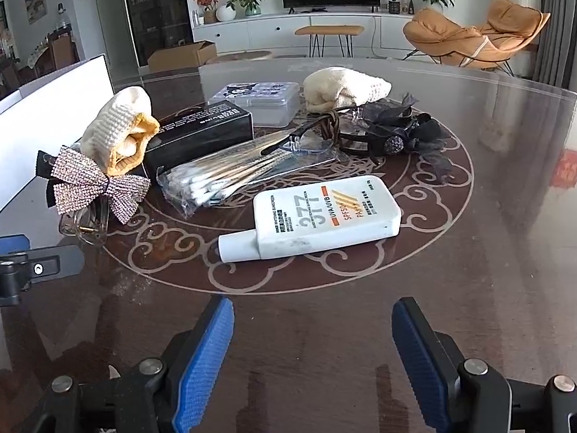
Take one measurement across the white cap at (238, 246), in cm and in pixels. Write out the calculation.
Actual span ≈ 2.2 cm
Opposite edges: (218, 250), (257, 244)
Span in pixels = √((257 − 218)² + (250 − 244)²) = 39 px
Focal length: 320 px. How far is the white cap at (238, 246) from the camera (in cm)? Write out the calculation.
Distance from the camera = focal length × actual span / span in pixels = 320 × 2.2 / 39 = 18.1 cm
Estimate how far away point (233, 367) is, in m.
0.132
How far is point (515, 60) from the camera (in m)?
1.997
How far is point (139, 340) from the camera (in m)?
0.142
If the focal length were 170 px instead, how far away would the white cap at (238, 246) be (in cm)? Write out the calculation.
Distance from the camera = focal length × actual span / span in pixels = 170 × 2.2 / 39 = 9.6 cm
